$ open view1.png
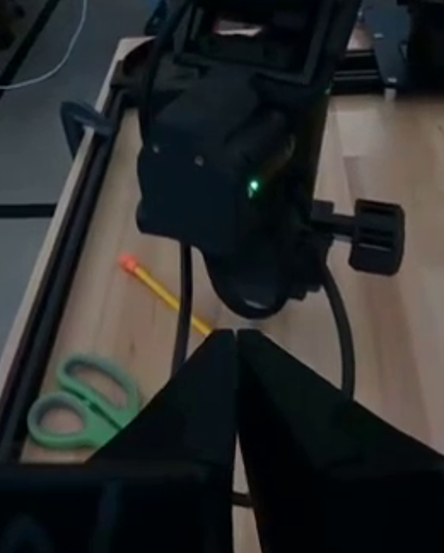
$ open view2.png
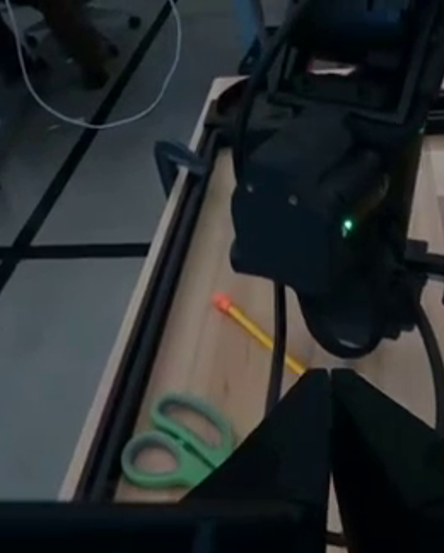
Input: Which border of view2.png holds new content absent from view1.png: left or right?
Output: Left
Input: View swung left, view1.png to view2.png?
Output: Yes
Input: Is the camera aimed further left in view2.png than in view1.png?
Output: Yes
